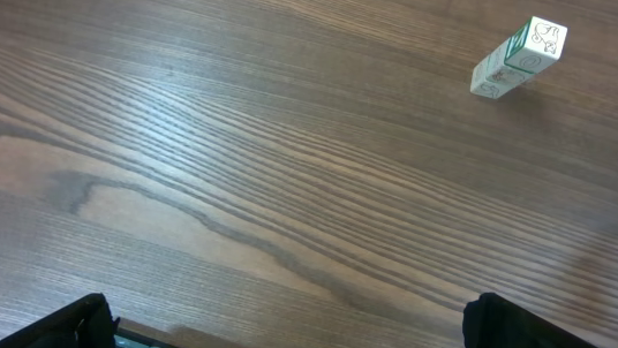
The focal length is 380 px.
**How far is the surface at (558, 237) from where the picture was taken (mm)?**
373

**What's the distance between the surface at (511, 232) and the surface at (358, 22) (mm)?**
266

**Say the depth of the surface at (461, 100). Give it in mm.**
394

